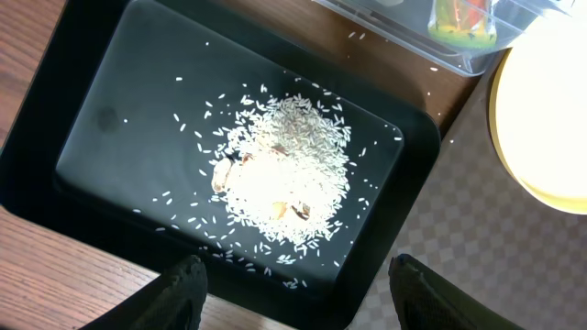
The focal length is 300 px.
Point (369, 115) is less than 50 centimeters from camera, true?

yes

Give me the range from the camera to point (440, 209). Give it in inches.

10.4 inches

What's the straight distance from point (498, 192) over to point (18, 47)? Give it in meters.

0.413 meters

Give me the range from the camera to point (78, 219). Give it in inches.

8.7 inches

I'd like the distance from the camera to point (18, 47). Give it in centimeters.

22.5 centimeters

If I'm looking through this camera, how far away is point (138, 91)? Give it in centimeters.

23.2 centimeters

